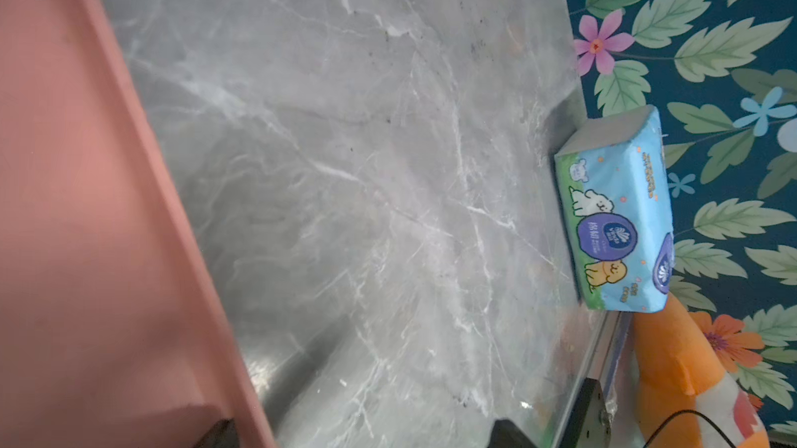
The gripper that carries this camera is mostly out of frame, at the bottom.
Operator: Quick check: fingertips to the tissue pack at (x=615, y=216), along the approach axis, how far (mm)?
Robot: 174 millimetres along the approach axis.
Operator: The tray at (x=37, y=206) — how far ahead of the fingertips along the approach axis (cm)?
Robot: 0.8 centimetres from the fingertips.
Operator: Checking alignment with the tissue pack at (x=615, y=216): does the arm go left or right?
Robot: My answer: right.
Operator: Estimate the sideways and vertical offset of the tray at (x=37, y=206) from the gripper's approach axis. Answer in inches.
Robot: It's 2.8 inches left and 2.5 inches up.
